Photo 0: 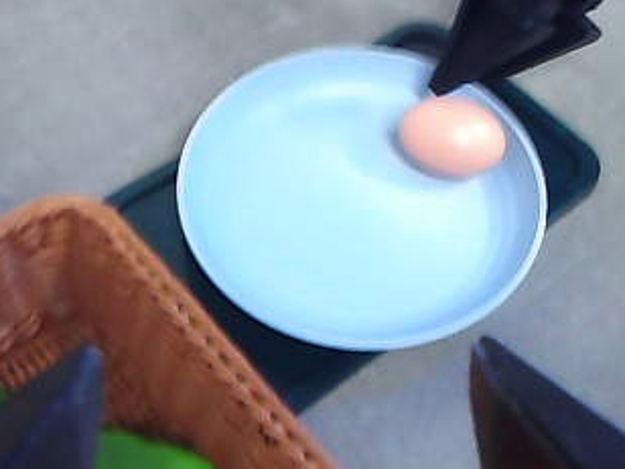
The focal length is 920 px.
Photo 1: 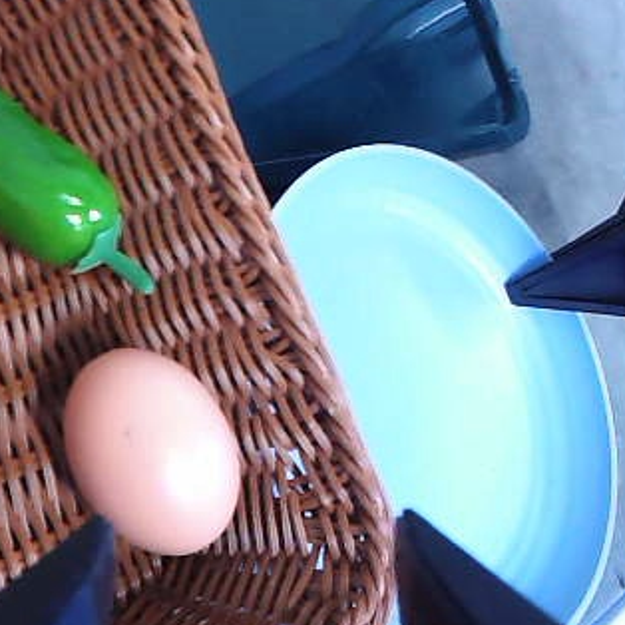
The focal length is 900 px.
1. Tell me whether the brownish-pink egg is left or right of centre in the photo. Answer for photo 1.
left
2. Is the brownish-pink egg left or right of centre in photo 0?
right
